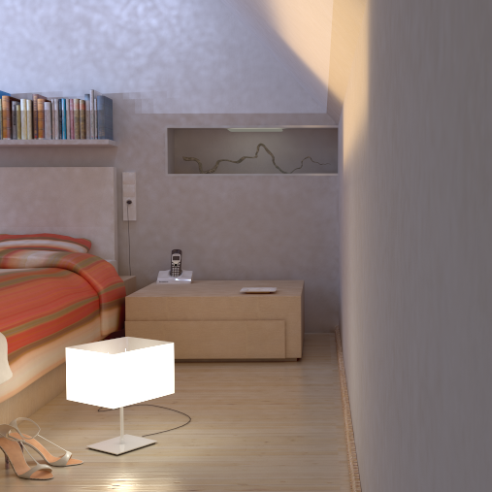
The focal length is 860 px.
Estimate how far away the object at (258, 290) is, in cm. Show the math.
Endpoints: (240, 290), (276, 290)
True size ≈ 18.4 cm
Size in pixels = 276 - 240 = 36 px
Distance = focal length · true size / size in pixels = 860 · 18.4 / 36 = 439.6 cm
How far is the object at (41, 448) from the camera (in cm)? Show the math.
Endpoints: (13, 420), (73, 465)
True size ≈ 23.0 cm
Size in pixels = √((73 - 13)² + (465 - 420)²) = 75 px
Distance = focal length · true size / size in pixels = 860 · 23.0 / 75 = 263.7 cm
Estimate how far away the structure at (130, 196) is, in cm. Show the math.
Endpoints: (129, 171), (129, 221)
True size ≈ 29.5 cm
Size in pixels = 221 - 171 = 50 px
Distance = focal length · true size / size in pixels = 860 · 29.5 / 50 = 507.4 cm
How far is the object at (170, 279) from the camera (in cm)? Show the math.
Endpoints: (157, 276), (191, 277)
True size ≈ 19.7 cm
Size in pixels = √((191 - 157)² + (277 - 276)²) = 34 px
Distance = focal length · true size / size in pixels = 860 · 19.7 / 34 = 498.3 cm
